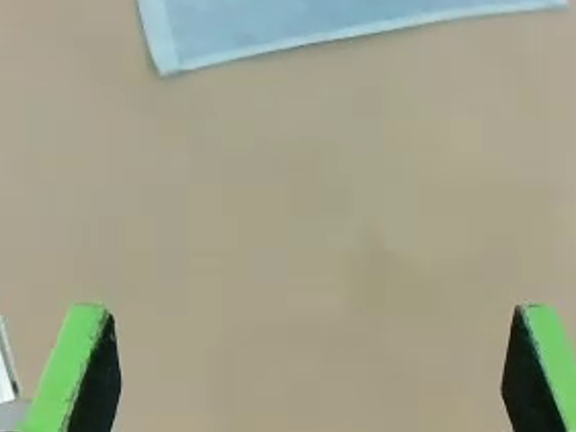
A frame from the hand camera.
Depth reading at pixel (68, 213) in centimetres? ~52.3 cm
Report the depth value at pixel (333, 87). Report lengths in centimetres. ~54.6 cm
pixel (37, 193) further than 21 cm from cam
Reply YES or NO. YES
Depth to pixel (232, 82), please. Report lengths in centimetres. ~53.1 cm
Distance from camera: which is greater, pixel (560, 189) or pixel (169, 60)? Pixel (560, 189)
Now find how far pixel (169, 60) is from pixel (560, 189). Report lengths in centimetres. ~33.9 cm
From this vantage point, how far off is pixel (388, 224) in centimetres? ~57.3 cm
